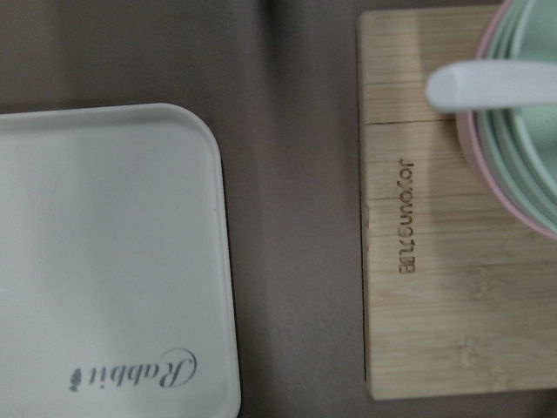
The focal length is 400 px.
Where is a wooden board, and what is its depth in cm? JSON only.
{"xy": [461, 292], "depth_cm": 25.3}
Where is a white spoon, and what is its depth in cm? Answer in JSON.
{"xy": [480, 84], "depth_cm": 13.6}
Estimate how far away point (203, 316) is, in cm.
27.0
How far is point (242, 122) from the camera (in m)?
0.254
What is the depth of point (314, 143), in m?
0.256
